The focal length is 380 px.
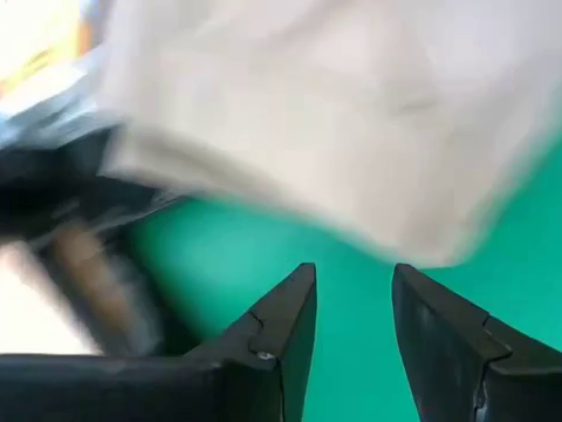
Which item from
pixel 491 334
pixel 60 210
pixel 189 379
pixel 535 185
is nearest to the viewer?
pixel 189 379

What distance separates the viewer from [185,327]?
256 mm

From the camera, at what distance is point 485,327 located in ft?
0.211

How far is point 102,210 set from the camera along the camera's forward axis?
0.255 metres

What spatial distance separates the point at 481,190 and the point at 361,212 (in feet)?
0.214

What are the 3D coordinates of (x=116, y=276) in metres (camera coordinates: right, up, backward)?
(-0.106, -0.042, -0.252)

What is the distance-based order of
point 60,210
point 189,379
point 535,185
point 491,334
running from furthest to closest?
point 60,210
point 535,185
point 491,334
point 189,379

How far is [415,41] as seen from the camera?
196 mm

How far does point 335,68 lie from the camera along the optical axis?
0.687ft

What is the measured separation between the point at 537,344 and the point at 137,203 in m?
0.237

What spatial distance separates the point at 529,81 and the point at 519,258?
9.1cm

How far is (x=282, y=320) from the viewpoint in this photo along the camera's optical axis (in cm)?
7.0

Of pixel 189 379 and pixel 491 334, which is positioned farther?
pixel 491 334

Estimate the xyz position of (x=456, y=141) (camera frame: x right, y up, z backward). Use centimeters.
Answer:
(9.3, 3.7, -19.4)

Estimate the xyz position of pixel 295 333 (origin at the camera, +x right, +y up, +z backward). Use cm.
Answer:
(0.3, -2.3, -7.2)

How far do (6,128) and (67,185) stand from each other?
4.8 centimetres

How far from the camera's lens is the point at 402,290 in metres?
0.091

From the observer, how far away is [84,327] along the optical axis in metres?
0.251

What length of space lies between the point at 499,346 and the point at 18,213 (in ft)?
0.824

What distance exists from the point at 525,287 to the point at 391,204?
0.084m

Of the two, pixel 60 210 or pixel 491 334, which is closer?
pixel 491 334

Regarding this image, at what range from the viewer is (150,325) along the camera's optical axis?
0.242m
